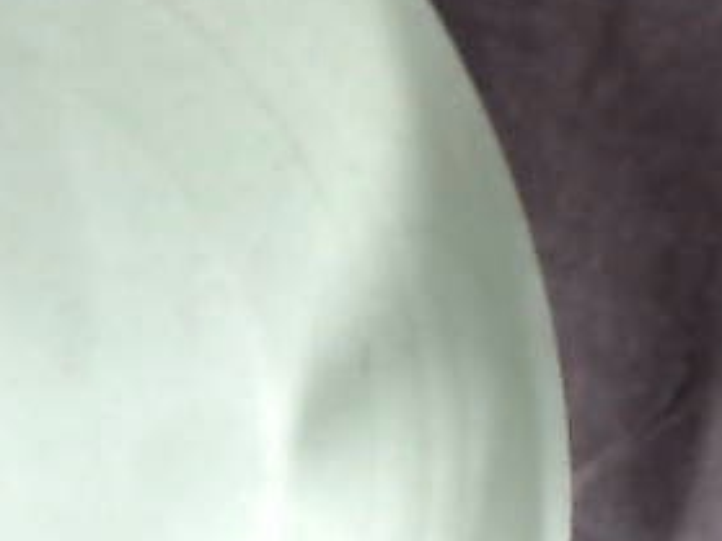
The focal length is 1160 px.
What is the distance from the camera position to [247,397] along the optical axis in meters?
0.165

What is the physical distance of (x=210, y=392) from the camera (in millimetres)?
167

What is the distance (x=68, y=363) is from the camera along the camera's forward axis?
175 millimetres

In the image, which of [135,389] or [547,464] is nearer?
[547,464]

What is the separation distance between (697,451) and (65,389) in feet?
0.303

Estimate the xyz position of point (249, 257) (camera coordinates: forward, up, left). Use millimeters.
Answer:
(163, 2, 15)

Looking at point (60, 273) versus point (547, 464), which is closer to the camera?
point (547, 464)

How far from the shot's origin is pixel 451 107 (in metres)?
0.145

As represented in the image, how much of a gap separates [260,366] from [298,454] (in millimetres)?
14

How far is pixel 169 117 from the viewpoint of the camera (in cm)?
16.5

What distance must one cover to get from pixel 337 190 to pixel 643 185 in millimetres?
40

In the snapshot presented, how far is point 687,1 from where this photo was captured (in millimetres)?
140

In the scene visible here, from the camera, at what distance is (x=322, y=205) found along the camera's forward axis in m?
0.158

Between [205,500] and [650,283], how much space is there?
2.83 inches

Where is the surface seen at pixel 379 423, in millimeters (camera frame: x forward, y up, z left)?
(159, -21, -2)

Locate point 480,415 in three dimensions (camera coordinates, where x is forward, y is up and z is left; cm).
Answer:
(14.8, -1.9, -1.5)

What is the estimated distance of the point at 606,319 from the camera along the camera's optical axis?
0.482ft

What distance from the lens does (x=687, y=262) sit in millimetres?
143

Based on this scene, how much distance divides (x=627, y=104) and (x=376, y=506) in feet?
0.207

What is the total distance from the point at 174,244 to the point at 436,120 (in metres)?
0.043
